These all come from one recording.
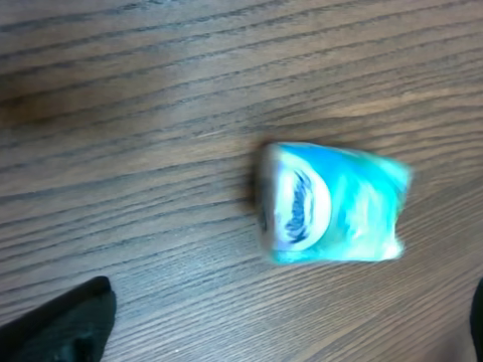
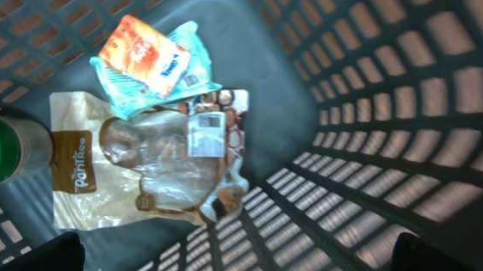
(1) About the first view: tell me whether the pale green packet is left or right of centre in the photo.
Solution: right
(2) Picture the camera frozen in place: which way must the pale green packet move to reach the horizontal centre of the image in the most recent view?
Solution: right
